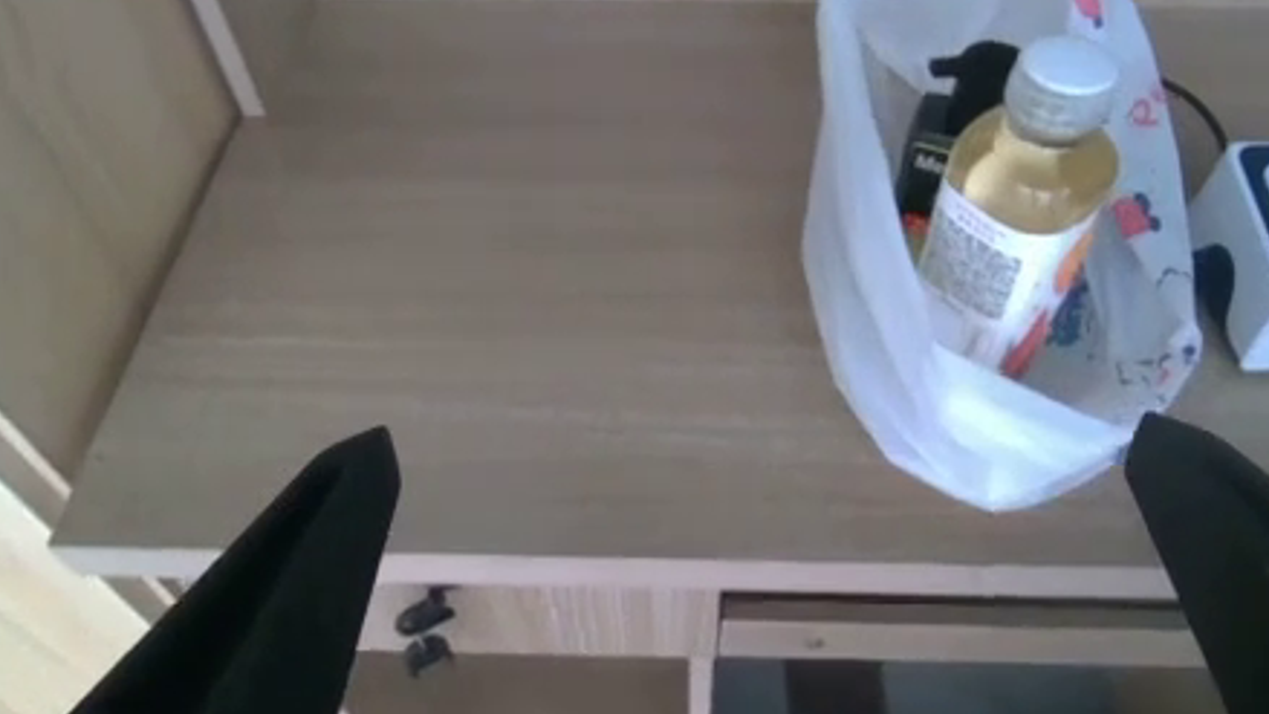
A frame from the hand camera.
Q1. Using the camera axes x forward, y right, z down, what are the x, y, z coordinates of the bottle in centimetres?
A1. (37.3, 14.3, -13.3)

